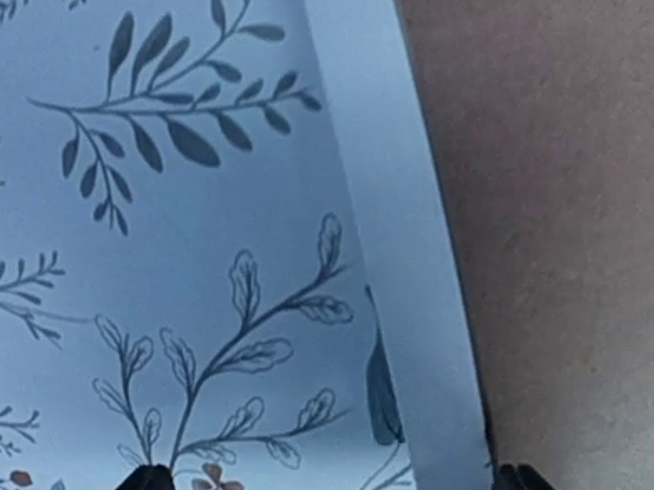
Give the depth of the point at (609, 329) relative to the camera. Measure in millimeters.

98 mm

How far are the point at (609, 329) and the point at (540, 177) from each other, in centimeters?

3.2 cm

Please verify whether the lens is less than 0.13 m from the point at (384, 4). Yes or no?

yes

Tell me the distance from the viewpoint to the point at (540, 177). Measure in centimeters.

9.6 cm

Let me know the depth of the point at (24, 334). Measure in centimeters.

13.0 cm

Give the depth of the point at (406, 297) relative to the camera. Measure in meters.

0.099 m

